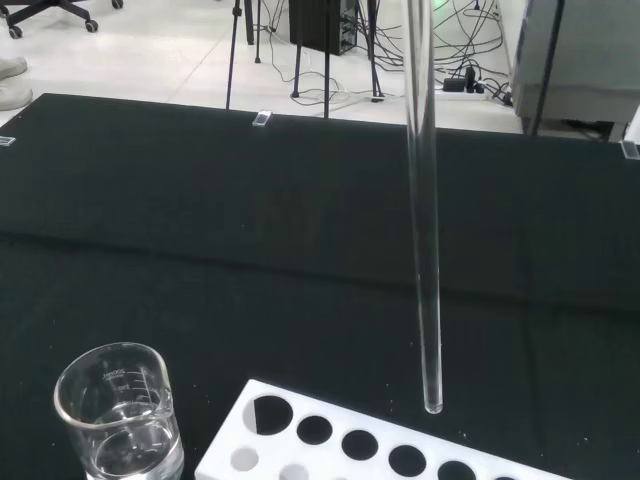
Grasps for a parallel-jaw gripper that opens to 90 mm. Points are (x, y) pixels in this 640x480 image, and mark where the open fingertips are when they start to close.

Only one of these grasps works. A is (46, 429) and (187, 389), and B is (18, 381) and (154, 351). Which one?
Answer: A

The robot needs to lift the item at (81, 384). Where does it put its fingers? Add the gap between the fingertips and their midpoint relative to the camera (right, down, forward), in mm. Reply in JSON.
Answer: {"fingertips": [[46, 439], [187, 386]], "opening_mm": 89, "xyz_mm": [-131, 111, 397]}

